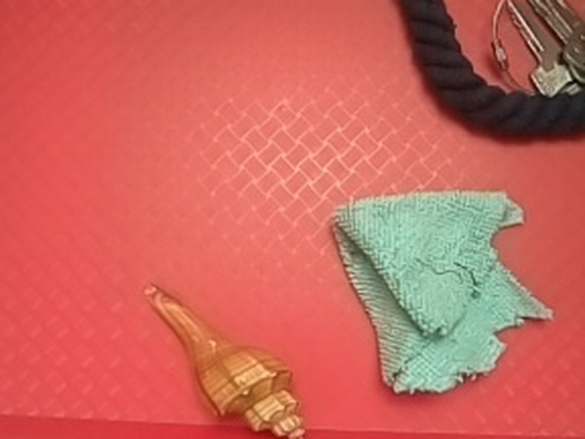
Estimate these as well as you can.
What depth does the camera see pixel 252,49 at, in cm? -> 30.7 cm
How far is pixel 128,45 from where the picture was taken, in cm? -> 30.6 cm
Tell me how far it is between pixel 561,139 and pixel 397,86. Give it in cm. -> 7.6 cm
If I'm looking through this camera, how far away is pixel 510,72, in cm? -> 30.4 cm
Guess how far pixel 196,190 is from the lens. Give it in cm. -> 29.5 cm
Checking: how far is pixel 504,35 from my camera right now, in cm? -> 30.8 cm
